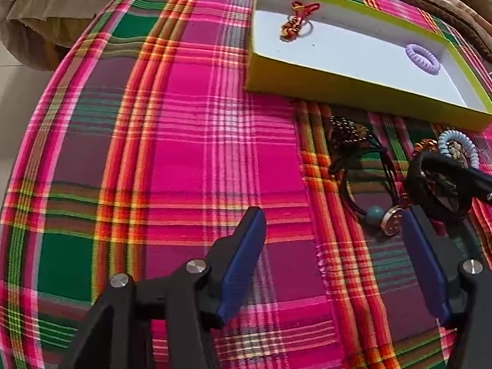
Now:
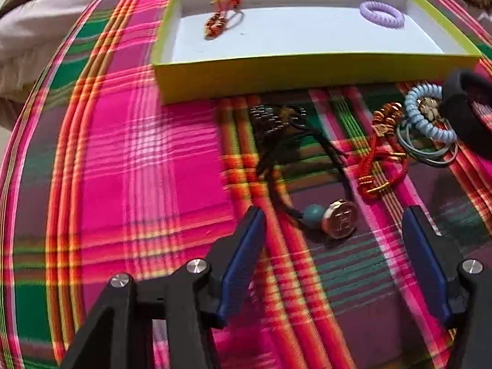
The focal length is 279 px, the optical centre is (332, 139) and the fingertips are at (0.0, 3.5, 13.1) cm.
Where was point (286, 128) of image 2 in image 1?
[362, 142]
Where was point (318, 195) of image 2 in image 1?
[374, 200]
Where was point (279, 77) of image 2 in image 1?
[352, 96]
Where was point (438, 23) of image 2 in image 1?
[467, 79]
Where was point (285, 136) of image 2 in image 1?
[360, 148]
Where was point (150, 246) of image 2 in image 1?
[231, 217]
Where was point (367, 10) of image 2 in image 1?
[412, 52]
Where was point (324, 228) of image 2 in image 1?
[382, 226]
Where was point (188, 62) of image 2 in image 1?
[290, 63]
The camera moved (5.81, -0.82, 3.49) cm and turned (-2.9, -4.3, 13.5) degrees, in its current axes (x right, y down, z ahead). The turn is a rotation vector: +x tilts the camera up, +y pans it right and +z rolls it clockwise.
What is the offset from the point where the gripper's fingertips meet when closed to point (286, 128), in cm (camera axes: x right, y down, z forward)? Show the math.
Same point in image 1: (362, 142)
Lens distortion: small
Without the rotation = (362, 142) rotated by (2.9, 4.3, -13.5) degrees = (381, 118)
Shift in x = 381 - 286 = 95 px
Pixels from centre = 381 - 332 = 49 px
Depth = (focal length × move right - pixels from centre × move ahead) / shift = (279 × 5.81 - 49 × 3.49) / 95 = (1620.99 - 171.01) / 95 = 1449.98 / 95 = 15.3 cm
Right of the camera = (x - centre x) × depth / focal length = (286 - 332) × 15.3 / 279 = -2.5 cm
Down from the camera = (y - centre y) × depth / focal length = (128 - 139) × 15.3 / 279 = -0.6 cm
From the fingertips = (right, down, depth) - fingertips = (-2.5, -0.6, 15.3) - (0.0, 3.5, 13.1) = (-2.5, -4.1, 2.2) cm
Is that point where the fingertips would close? no
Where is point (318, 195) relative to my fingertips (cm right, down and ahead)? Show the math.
Same point in image 1: (374, 200)
Lens distortion: small
Without the rotation = (374, 200) rotated by (2.9, 4.3, -13.5) degrees = (407, 172)
Shift in x = 407 - 318 = 89 px
Pixels from centre = 407 - 332 = 75 px
Depth = (focal length × move right - pixels from centre × move ahead) / shift = (279 × 5.81 - 75 × 3.49) / 89 = (1620.99 - 261.75) / 89 = 1359.24 / 89 = 15.3 cm
Right of the camera = (x - centre x) × depth / focal length = (318 - 332) × 15.3 / 279 = -0.8 cm
Down from the camera = (y - centre y) × depth / focal length = (195 - 139) × 15.3 / 279 = 3.1 cm
From the fingertips = (right, down, depth) - fingertips = (-0.8, 3.1, 15.3) - (0.0, 3.5, 13.1) = (-0.8, -0.4, 2.2) cm
Is that point where the fingertips would close? no
